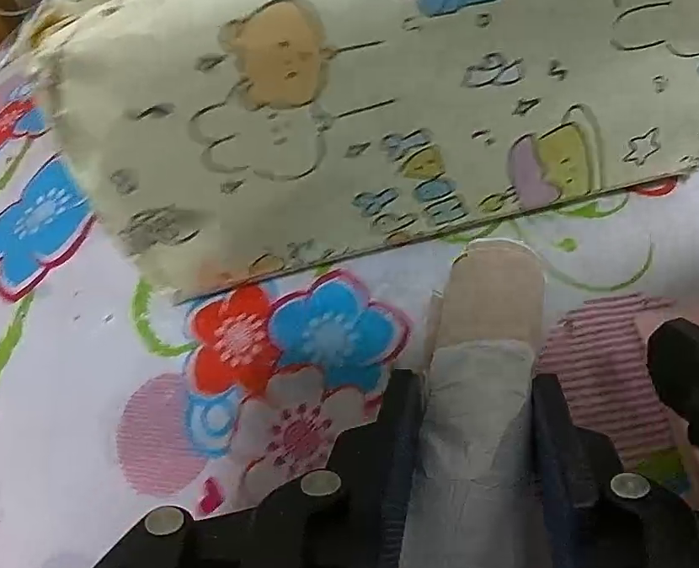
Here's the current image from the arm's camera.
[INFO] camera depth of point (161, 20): 9 cm
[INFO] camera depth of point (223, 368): 15 cm
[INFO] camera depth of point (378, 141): 12 cm
